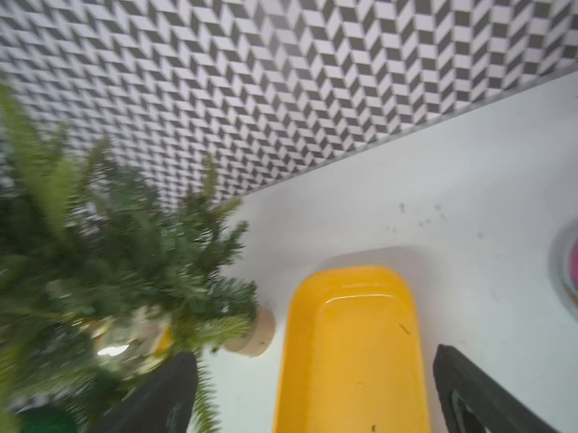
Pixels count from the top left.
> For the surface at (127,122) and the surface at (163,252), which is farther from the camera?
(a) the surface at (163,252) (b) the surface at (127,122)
b
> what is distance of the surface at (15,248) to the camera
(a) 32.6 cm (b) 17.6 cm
b
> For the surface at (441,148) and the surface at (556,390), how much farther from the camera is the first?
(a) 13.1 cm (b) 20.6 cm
b
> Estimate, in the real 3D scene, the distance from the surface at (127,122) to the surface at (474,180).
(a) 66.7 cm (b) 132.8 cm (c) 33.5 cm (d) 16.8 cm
a
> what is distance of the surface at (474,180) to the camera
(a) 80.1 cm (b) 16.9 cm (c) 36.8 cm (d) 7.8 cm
c
